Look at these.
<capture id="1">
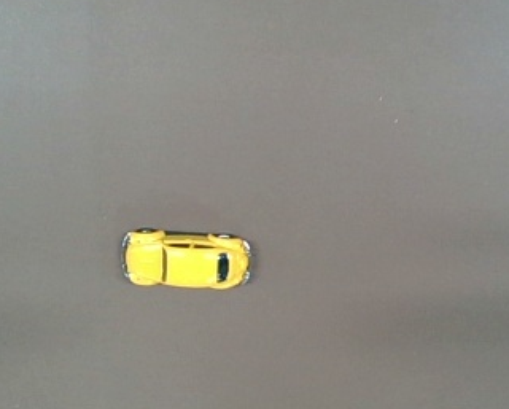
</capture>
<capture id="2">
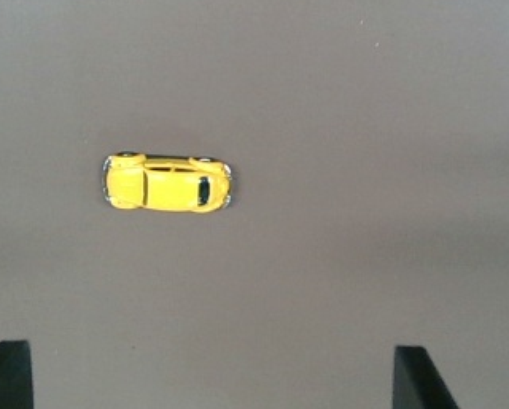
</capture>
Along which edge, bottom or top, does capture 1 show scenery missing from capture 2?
top
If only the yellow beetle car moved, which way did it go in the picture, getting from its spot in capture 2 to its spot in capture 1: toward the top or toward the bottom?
toward the bottom
